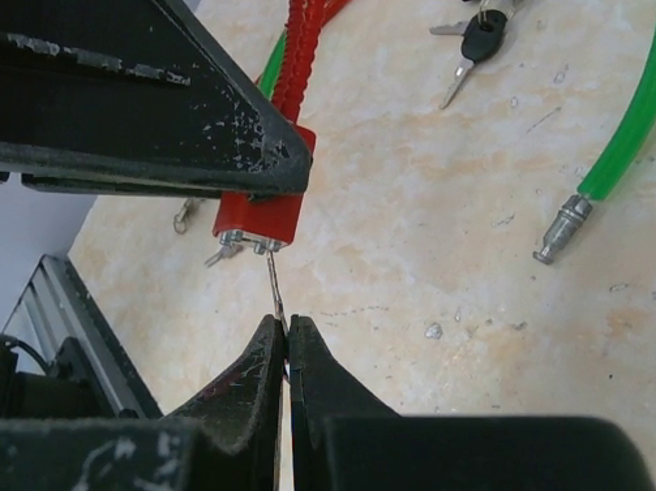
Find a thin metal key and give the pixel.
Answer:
[274, 284]

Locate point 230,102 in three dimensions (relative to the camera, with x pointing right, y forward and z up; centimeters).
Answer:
(-2.3, 11.9, 3.3)

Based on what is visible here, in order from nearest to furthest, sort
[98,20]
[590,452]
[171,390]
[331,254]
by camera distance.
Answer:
1. [590,452]
2. [98,20]
3. [331,254]
4. [171,390]

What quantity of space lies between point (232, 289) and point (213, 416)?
12.19 inches

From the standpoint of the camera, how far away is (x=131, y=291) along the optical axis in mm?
488

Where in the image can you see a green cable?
(638, 108)

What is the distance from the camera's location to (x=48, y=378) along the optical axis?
436 mm

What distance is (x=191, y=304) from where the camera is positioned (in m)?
0.412

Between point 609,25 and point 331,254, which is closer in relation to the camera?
point 609,25

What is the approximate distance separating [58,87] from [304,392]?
0.081 metres

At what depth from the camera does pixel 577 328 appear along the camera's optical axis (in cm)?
21.8

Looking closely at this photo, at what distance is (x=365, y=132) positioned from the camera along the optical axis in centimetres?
34.6

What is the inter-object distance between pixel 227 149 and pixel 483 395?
0.173m

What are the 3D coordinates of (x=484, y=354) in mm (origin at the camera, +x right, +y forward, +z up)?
(72, 239, -51)

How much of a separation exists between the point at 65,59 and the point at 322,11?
6.8 centimetres

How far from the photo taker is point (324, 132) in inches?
14.78

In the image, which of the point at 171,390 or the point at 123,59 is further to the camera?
the point at 171,390

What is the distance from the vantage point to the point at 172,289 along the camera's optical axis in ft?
1.437

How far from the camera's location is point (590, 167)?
0.783ft
